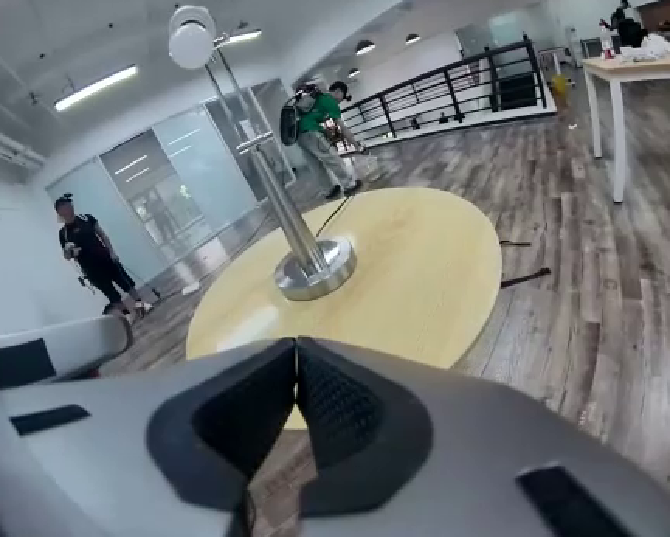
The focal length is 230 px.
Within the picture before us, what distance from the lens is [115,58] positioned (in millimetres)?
1763

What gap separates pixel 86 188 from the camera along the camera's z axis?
252.6cm

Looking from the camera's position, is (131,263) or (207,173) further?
(207,173)

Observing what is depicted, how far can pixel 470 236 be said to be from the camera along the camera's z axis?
34.4 centimetres

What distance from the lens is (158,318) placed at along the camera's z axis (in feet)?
7.057

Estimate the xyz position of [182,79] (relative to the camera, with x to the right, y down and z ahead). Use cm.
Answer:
(-287.0, -358.4, 298.9)

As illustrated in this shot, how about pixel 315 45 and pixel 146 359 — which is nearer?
pixel 146 359

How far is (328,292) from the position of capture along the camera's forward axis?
1.260 feet

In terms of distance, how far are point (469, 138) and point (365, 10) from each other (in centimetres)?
273.0

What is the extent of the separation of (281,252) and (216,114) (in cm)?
495.5

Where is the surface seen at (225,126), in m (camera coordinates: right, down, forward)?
(-2.217, -2.913, 3.924)

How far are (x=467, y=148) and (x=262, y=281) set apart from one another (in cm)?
303.7

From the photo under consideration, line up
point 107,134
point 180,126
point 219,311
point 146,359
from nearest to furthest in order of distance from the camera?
point 219,311 → point 146,359 → point 107,134 → point 180,126

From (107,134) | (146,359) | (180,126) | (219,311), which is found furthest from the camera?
(180,126)

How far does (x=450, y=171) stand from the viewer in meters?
2.220

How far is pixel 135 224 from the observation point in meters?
3.258

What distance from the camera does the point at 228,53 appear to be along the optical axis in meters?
3.340

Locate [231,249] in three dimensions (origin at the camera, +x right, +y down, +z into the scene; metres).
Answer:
(-1.429, -0.242, 3.056)

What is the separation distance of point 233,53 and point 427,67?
5.671m

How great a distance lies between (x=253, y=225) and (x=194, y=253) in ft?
4.163

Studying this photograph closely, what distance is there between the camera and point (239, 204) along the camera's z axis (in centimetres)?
448.4

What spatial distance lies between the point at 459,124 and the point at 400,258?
157.77 inches

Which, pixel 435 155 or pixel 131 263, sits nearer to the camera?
pixel 435 155
